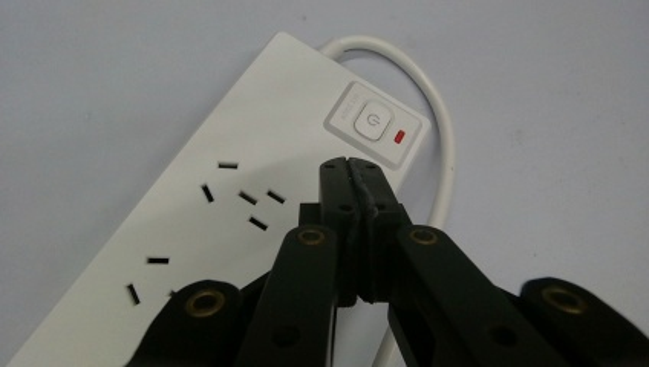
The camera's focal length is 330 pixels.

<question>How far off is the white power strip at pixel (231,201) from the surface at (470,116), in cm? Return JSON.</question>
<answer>{"value_cm": 13.8}</answer>
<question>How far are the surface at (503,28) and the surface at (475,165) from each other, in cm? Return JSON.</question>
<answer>{"value_cm": 9.8}</answer>
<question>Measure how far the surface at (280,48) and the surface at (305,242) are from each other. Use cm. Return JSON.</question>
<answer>{"value_cm": 11.1}</answer>
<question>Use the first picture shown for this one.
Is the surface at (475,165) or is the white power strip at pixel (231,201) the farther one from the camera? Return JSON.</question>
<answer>{"value": "surface at (475,165)"}</answer>
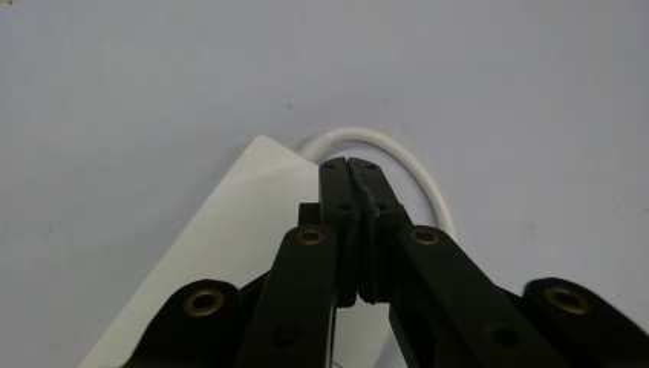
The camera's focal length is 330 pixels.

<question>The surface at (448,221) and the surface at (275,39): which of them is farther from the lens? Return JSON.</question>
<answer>{"value": "surface at (275,39)"}</answer>
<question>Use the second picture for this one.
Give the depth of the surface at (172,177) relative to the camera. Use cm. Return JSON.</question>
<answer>{"value_cm": 15.5}</answer>
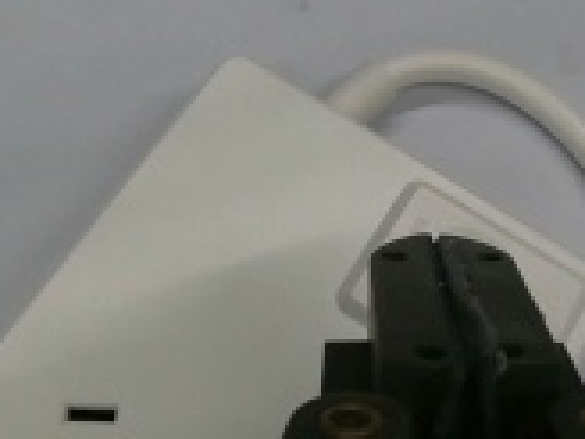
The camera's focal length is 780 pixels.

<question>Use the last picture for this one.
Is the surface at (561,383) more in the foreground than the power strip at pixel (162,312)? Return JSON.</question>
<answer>{"value": true}</answer>
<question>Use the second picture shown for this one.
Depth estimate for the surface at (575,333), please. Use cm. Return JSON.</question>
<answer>{"value_cm": 5.2}</answer>
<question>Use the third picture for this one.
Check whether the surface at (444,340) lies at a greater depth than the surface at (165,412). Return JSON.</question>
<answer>{"value": false}</answer>
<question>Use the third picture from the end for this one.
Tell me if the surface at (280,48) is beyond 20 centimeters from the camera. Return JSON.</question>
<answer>{"value": false}</answer>
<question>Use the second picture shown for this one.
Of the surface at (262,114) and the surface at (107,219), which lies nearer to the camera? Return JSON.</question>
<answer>{"value": "surface at (107,219)"}</answer>
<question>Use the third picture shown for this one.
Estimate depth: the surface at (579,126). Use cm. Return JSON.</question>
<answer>{"value_cm": 16.8}</answer>
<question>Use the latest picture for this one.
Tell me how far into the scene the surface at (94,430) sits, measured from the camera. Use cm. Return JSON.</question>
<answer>{"value_cm": 12.5}</answer>
